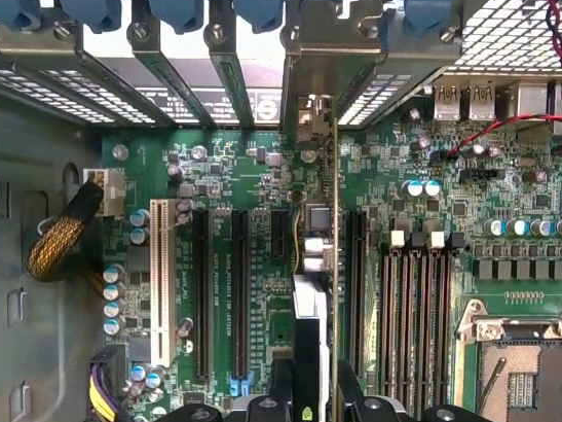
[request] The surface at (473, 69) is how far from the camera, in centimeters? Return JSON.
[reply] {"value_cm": 18.0}
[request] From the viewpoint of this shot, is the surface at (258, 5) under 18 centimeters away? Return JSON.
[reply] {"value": true}
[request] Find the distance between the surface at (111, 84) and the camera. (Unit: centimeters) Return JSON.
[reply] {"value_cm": 13.7}
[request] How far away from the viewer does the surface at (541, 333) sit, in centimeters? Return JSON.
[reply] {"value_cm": 22.0}
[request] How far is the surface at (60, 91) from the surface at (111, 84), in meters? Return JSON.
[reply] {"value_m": 0.021}
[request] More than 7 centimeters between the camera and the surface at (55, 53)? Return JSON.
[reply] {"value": true}
